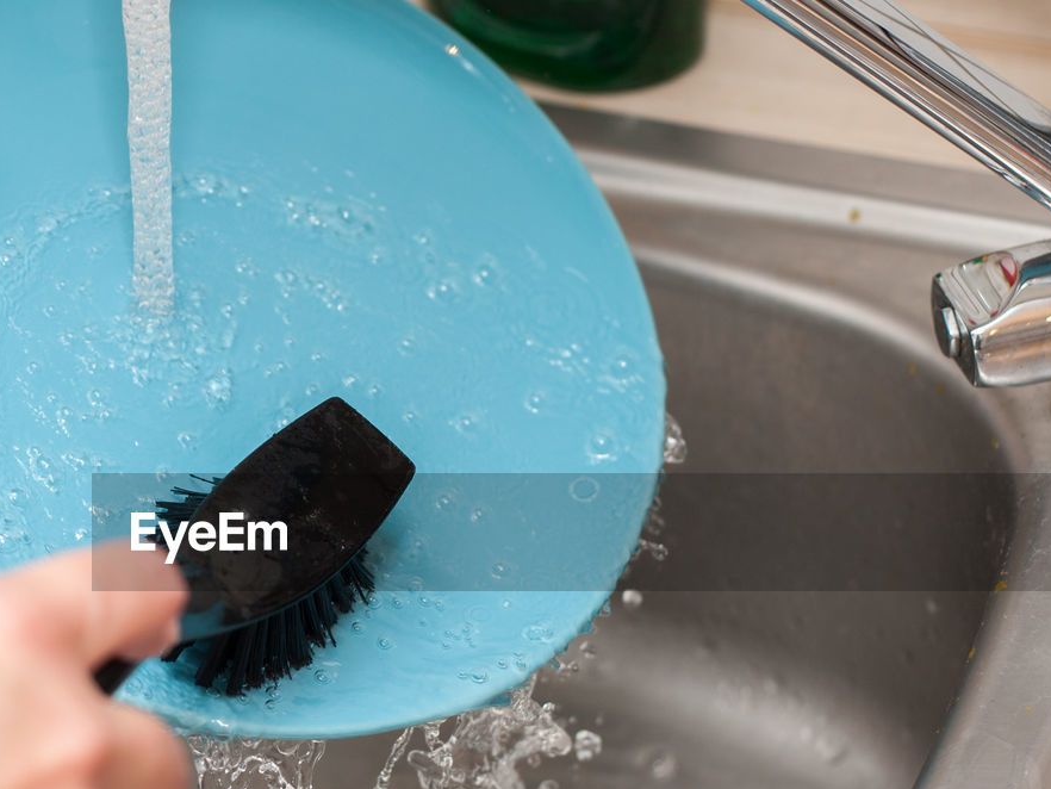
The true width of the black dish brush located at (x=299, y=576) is 5.4 cm.
